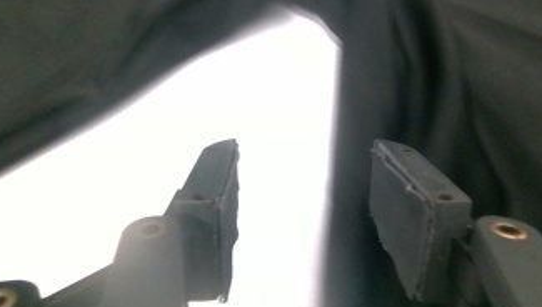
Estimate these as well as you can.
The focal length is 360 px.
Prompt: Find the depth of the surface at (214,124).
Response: Around 14.1cm

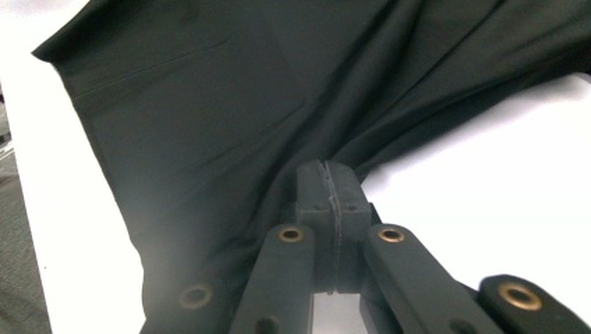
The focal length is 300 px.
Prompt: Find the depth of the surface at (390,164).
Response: Around 9.9cm

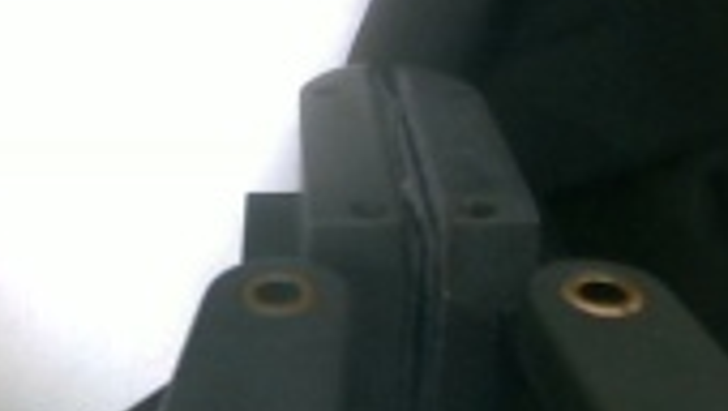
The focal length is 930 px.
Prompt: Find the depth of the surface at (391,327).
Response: Around 8.1cm

